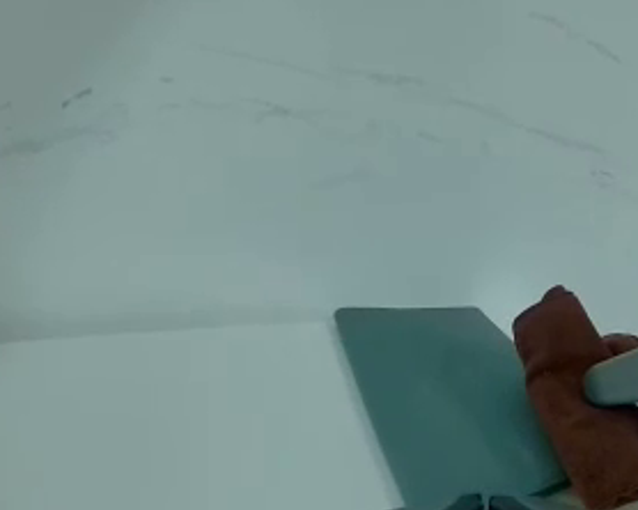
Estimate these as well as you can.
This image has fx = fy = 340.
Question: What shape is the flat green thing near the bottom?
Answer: Four-sided, with rounded corners

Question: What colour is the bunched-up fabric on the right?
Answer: Reddish brown

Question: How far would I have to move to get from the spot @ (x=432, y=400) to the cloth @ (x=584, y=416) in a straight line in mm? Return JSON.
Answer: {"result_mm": 104}

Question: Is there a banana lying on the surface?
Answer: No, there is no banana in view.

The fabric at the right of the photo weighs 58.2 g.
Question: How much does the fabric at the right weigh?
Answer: The fabric weighs 58.2 g.

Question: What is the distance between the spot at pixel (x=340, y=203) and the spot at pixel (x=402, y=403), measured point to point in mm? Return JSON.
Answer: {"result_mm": 172}

